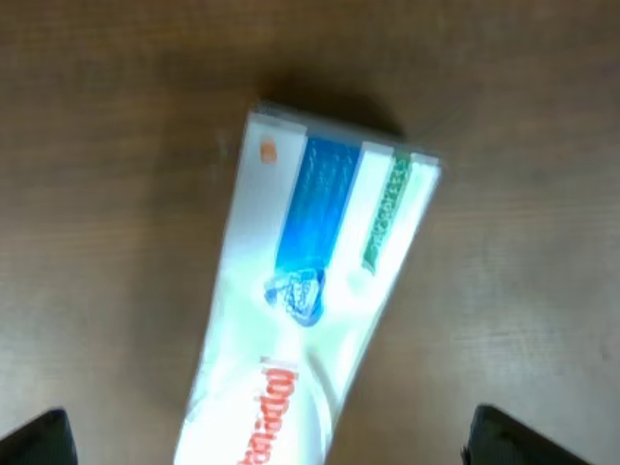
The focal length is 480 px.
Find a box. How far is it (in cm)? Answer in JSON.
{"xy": [334, 185], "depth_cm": 12.2}
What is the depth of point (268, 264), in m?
0.13
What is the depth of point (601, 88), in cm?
14.1
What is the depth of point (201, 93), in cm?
13.6
